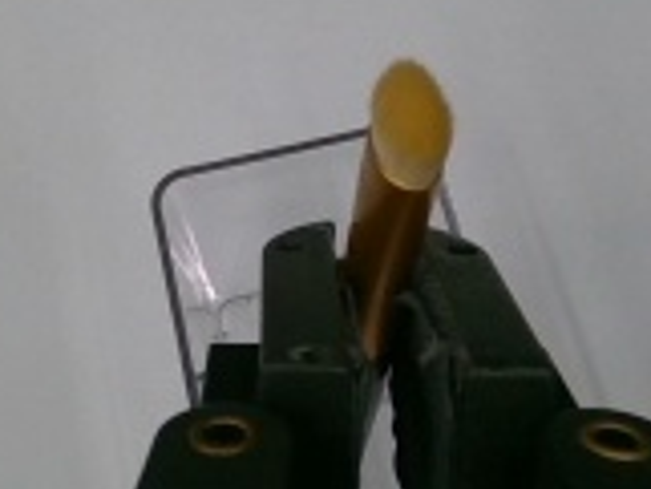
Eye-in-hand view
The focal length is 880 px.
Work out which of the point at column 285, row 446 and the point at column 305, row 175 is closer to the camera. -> the point at column 285, row 446
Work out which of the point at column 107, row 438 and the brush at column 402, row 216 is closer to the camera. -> the brush at column 402, row 216
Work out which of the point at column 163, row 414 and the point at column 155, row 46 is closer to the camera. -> the point at column 163, row 414
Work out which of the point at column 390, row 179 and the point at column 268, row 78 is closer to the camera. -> the point at column 390, row 179
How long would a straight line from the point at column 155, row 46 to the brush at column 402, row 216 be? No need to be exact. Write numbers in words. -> two hundred forty-nine millimetres
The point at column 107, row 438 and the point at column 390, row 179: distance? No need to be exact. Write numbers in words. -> two hundred thirteen millimetres
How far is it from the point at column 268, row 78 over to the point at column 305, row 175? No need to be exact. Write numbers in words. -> one hundred twenty-three millimetres
